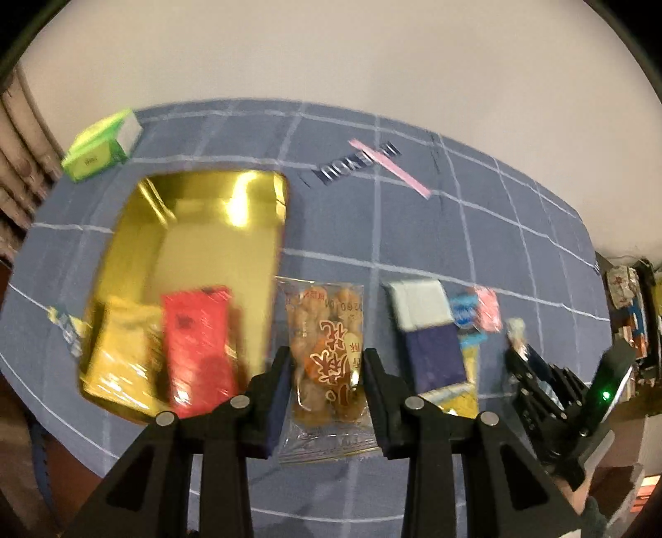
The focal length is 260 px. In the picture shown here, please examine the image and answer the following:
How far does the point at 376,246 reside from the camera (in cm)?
26.3

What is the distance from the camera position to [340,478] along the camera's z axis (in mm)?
175

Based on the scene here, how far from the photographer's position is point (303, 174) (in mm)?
290

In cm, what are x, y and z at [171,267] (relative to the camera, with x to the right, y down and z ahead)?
(-16.1, -1.9, 22.7)

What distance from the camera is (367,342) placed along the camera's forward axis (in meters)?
0.225

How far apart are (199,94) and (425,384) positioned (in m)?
0.571

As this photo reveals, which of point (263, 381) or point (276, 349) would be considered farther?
point (276, 349)

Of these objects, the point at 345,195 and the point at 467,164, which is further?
the point at 467,164

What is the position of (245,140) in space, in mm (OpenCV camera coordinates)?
(-115, -206, 306)

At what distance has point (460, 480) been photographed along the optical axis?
17.6 centimetres

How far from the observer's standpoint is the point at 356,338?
0.115 meters

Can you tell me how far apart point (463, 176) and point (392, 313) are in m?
0.268

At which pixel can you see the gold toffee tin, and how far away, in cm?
(265, 248), 24.6 cm

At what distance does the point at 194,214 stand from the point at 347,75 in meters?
0.322

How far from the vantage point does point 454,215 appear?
0.971 ft

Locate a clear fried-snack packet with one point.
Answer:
(326, 352)

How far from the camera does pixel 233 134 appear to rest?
310 mm

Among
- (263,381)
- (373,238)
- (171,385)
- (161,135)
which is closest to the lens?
(263,381)

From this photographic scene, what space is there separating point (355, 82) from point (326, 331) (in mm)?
409
